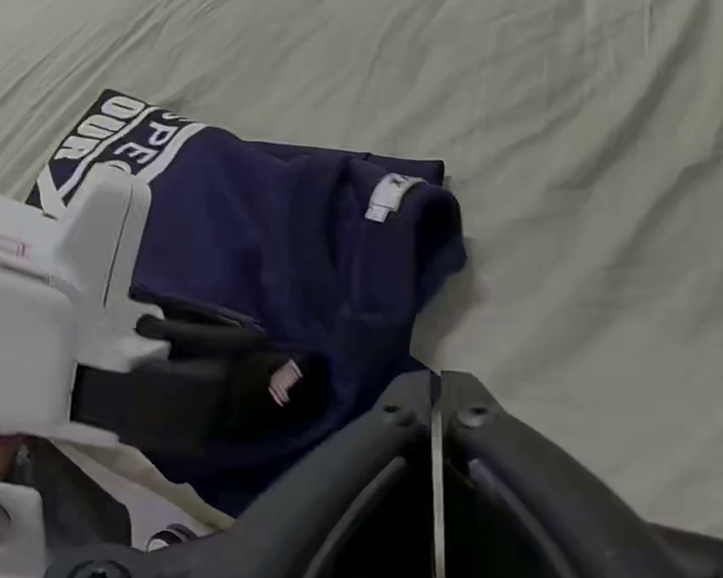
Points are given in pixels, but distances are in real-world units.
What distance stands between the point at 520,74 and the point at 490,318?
0.198 m

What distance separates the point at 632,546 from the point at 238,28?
20.31 inches

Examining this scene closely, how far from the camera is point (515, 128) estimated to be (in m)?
0.313

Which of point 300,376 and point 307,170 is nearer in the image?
point 300,376

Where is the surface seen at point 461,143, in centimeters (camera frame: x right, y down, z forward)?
(6.8, -10.0, 31.9)

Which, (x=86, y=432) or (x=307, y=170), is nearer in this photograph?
(x=86, y=432)

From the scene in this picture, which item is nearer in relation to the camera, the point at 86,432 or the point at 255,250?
the point at 86,432

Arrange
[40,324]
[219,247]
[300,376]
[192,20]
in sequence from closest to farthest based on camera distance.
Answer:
[40,324] < [300,376] < [219,247] < [192,20]

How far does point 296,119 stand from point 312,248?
0.492 ft

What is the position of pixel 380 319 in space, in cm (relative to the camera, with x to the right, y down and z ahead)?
(0.9, 1.6, 24.8)

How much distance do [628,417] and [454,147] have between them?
0.677ft

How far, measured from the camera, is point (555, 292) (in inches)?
10.28

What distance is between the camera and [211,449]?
20.2cm

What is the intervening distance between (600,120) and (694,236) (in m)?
0.109

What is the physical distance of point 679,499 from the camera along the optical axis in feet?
0.654

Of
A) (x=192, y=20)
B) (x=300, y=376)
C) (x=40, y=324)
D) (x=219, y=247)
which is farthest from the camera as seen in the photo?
(x=192, y=20)

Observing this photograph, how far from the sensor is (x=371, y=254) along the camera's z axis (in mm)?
261

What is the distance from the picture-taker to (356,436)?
90 mm

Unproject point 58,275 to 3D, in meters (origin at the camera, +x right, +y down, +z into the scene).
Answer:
(-0.104, 0.001, 0.149)

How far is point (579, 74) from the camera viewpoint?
319 mm

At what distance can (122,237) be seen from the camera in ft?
0.565

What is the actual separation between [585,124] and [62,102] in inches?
21.19

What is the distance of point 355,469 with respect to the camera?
8.2cm
